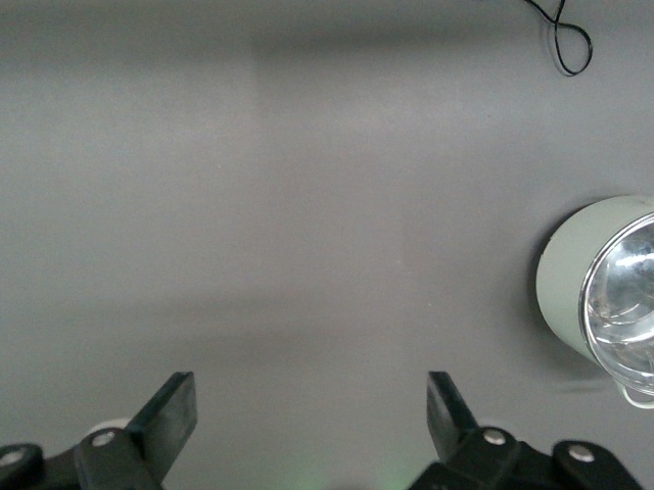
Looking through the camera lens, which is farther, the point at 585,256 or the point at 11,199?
the point at 11,199

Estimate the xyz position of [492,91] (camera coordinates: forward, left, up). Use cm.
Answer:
(56.4, -23.3, 22.3)

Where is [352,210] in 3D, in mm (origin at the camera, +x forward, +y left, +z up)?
(598, -34, 54)

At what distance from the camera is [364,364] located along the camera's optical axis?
0.642 m

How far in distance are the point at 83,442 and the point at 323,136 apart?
20.59 inches

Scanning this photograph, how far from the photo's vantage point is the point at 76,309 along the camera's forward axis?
0.636m

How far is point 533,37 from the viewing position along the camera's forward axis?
55.0 cm

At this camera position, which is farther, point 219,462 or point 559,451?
point 219,462

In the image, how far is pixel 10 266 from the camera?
2.050ft

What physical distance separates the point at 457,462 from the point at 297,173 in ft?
1.724

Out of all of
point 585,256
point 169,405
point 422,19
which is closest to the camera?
point 169,405

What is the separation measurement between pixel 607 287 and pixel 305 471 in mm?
565

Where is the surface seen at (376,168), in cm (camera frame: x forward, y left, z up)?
(58.6, -6.9, 11.5)

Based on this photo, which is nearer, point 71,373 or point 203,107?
point 203,107

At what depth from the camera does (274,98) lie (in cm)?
57.1

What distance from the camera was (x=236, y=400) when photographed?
0.658 meters

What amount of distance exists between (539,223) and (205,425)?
632 mm

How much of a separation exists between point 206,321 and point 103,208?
23.5cm

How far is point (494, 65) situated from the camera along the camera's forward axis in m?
0.558

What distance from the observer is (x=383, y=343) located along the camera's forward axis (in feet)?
2.083

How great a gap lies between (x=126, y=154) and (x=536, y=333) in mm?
695

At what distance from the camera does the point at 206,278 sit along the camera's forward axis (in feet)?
2.037

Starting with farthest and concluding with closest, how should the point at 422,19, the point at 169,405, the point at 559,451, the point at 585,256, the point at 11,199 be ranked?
the point at 11,199
the point at 422,19
the point at 585,256
the point at 169,405
the point at 559,451
